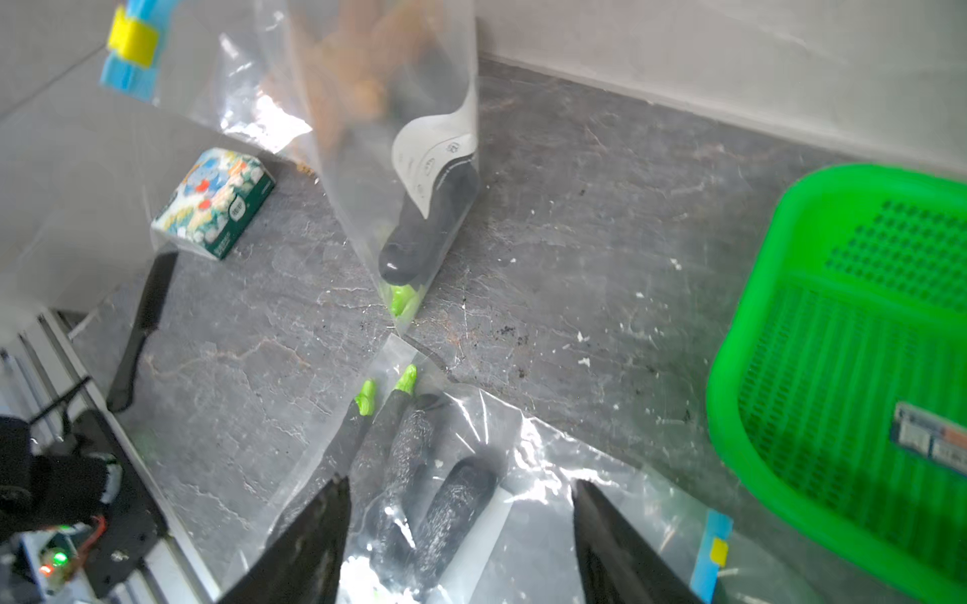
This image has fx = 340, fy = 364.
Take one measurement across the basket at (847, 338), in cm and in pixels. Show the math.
True span ≈ 25.3 cm
Opposite edges: (837, 167), (837, 552)
Apparent span = 552 - 167 = 385 px
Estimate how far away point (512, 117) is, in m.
0.491
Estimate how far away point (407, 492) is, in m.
0.295
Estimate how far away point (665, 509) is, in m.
0.267
